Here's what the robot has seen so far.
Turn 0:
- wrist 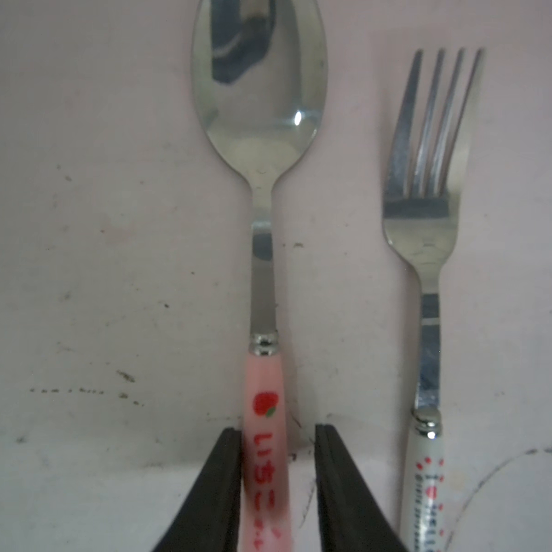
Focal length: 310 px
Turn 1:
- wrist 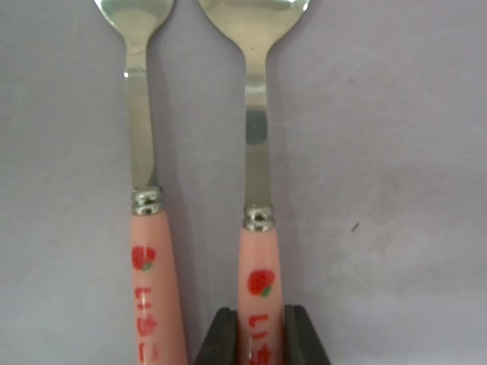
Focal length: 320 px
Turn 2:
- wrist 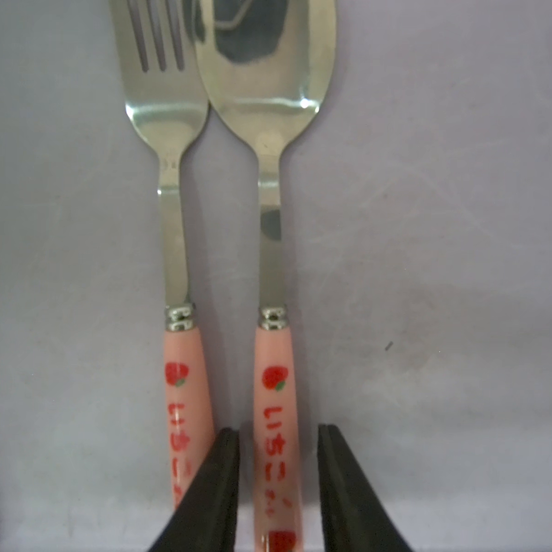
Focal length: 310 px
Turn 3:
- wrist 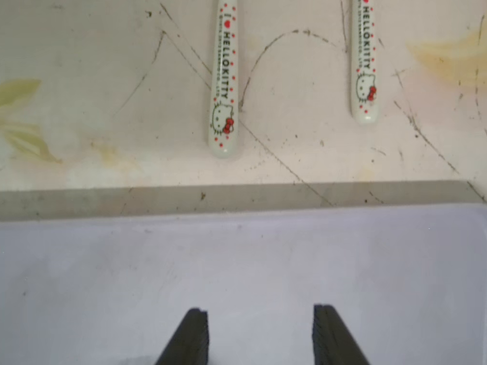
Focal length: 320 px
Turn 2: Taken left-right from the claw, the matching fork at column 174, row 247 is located 3.1 cm to the left.
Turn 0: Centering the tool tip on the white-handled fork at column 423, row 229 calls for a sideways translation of 4.3 cm to the right.
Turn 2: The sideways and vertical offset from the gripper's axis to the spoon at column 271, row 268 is 0.3 cm to the left and 4.8 cm up.
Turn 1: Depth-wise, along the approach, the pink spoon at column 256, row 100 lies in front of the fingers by 2.5 cm.
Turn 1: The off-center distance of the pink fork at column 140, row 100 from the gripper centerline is 3.5 cm to the left.
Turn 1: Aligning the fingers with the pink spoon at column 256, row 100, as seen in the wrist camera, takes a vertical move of 5.6 cm up.
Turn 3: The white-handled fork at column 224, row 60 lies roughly 11.9 cm from the fingertips.
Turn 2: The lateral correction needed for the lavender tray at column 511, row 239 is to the right.
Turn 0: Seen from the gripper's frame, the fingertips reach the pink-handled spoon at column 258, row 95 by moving 0.6 cm to the left, 8.9 cm up and 3.6 cm forward.
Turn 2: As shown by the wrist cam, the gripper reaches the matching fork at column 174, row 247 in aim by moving up.
